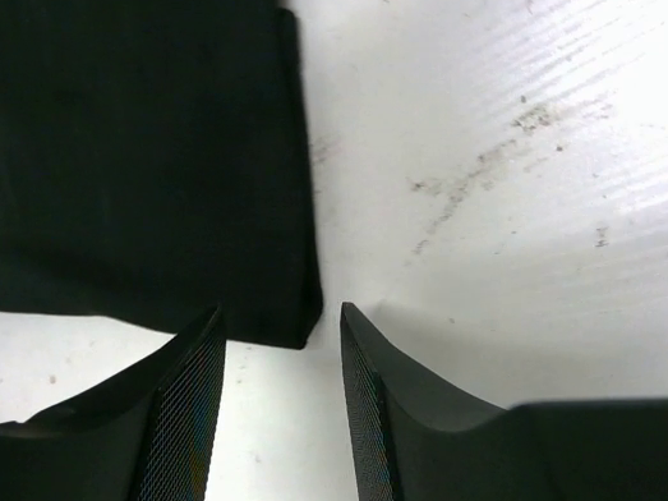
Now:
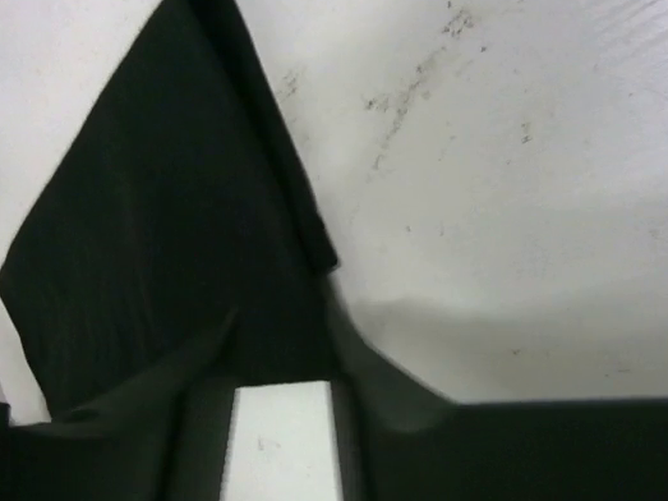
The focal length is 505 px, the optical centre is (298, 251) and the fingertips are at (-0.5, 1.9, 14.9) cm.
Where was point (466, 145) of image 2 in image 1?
[530, 241]
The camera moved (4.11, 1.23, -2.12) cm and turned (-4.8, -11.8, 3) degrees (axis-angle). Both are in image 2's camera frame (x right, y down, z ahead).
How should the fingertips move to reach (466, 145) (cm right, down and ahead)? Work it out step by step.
Same point in image 1: (530, 241)
Lens distortion: small
Corrected for the turn = (530, 241) rotated by (4.8, 11.8, -3) degrees = (671, 177)
Parallax in x = 671 - 466 = 205 px
Pixels from centre = 671 - 298 = 373 px
Depth = (focal length * move right - pixels from centre * move ahead) / parallax = (505 * 4.11 - 373 * (-2.12)) / 205 = (2075.55 - (-790.76)) / 205 = 2866.31 / 205 = 14.0 cm
Right of the camera = (x - centre x) * depth / focal length = (466 - 298) * 14.0 / 505 = 4.7 cm
Down from the camera = (y - centre y) * depth / focal length = (145 - 251) * 14.0 / 505 = -2.9 cm
From the fingertips = (right, down, depth) - fingertips = (4.7, -2.9, 14.0) - (-0.5, 1.9, 14.9) = (5.2, -4.8, -0.9) cm
Between the fingers? no
